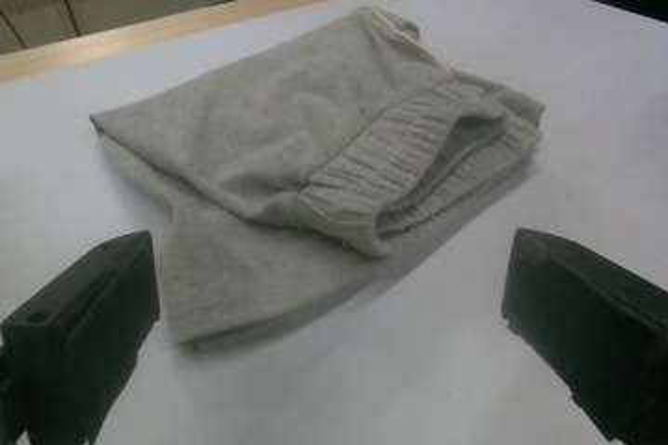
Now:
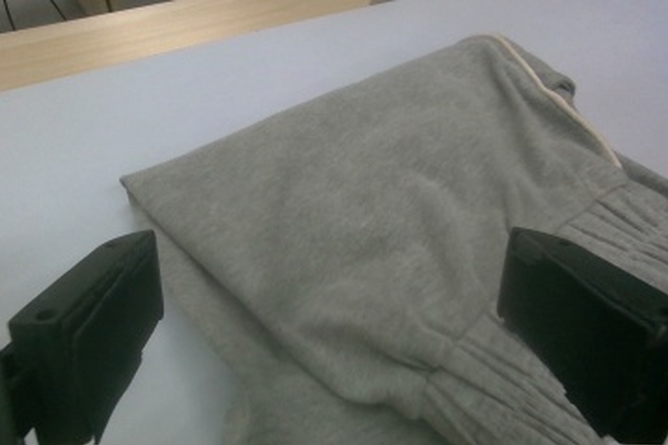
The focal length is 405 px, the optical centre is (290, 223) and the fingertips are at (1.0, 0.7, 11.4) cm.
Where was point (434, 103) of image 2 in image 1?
[321, 52]
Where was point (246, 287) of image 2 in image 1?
[177, 161]
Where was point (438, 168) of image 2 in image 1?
[319, 87]
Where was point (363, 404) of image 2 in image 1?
[263, 223]
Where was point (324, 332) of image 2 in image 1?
[233, 184]
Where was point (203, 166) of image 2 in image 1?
[151, 105]
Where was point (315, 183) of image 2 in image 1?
[232, 107]
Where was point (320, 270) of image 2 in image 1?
[234, 155]
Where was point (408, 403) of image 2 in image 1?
[285, 206]
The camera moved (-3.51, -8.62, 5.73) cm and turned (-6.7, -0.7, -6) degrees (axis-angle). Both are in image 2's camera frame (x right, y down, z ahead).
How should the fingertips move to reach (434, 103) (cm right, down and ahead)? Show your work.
In image 1: (321, 52)
Lens distortion: small
Corrected for the turn = (321, 52) rotated by (6.7, 0.7, 6) degrees = (349, -2)
Parallax in y = -2 − 103 = -105 px
Pixels from centre = -2 − 223 = -225 px
Depth = (focal length × move down − pixels from centre × move ahead) ÷ parallax = (405 × (-8.62) − (-225) × 5.73) ÷ (-105) = (-3491.1 − (-1289.25)) ÷ (-105) = -2201.85 ÷ (-105) = 21.0 cm
Right of the camera = (x − centre x) × depth ÷ focal length = (434 − 290) × 21.0 ÷ 405 = 7.5 cm
Down from the camera = (y − centre y) × depth ÷ focal length = (103 − 223) × 21.0 ÷ 405 = -6.2 cm
Offset = (right, down, depth) − fingertips = (7.5, -6.2, 21.0) − (1.0, 0.7, 11.4) = (6.5, -6.9, 9.6) cm
Between the fingers? no
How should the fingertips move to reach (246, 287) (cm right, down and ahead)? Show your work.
In image 1: (177, 161)
Lens distortion: small
Corrected for the turn = (177, 161) rotated by (6.7, 0.7, 6) degrees = (189, 100)
Parallax in y = 100 − 287 = -187 px
Pixels from centre = 100 − 223 = -123 px
Depth = (focal length × move down − pixels from centre × move ahead) ÷ parallax = (405 × (-8.62) − (-123) × 5.73) ÷ (-187) = (-3491.1 − (-704.79)) ÷ (-187) = -2786.31 ÷ (-187) = 14.9 cm
Right of the camera = (x − centre x) × depth ÷ focal length = (246 − 290) × 14.9 ÷ 405 = -1.6 cm
Down from the camera = (y − centre y) × depth ÷ focal length = (287 − 223) × 14.9 ÷ 405 = 2.4 cm
Offset = (right, down, depth) − fingertips = (-1.6, 2.4, 14.9) − (1.0, 0.7, 11.4) = (-2.6, 1.7, 3.5) cm
Between the fingers? no
